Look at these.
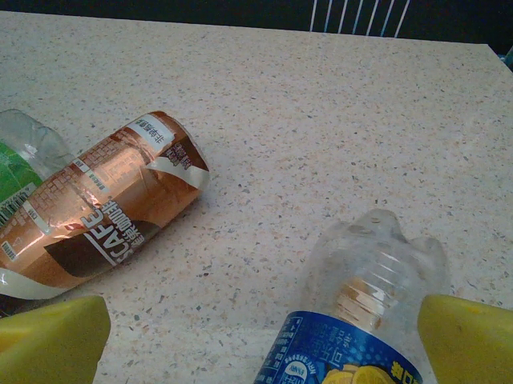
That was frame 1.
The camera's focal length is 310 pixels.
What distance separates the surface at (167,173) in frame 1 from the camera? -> 16.9 cm.
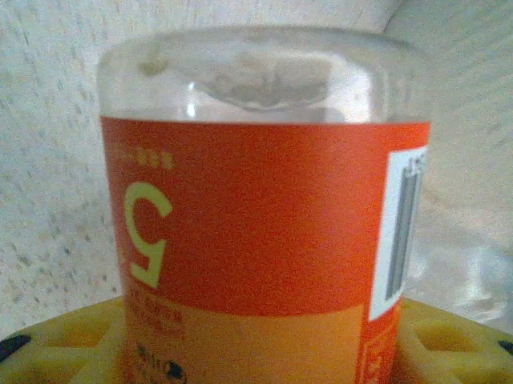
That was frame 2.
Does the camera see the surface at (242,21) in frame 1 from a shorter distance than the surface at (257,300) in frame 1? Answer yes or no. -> No.
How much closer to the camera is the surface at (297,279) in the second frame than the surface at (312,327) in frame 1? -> 6.8 cm.
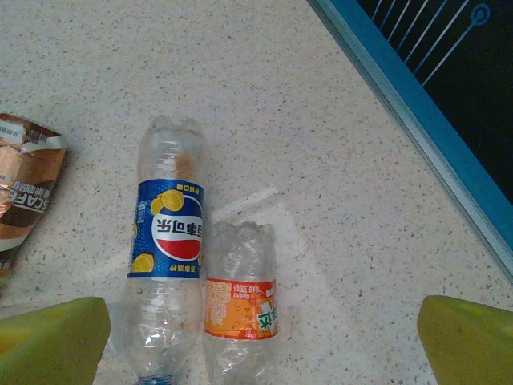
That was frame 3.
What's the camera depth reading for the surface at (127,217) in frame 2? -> 5.5 cm.
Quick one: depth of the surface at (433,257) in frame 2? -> 28.6 cm.
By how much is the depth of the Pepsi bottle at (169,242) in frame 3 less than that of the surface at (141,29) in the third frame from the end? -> 14.9 cm.
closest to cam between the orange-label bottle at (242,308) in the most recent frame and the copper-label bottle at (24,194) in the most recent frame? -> The orange-label bottle.
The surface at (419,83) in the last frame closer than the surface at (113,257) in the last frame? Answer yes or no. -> No.
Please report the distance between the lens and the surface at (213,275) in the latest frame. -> 24.3 cm.
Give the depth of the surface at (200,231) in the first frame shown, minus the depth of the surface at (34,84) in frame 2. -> 4.8 cm.
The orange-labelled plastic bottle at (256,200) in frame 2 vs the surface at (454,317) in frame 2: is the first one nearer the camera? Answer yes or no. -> Yes.
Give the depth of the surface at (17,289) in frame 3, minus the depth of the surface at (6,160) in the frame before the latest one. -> 13.2 cm.
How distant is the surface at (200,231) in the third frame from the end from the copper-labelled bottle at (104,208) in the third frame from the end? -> 6.5 cm.
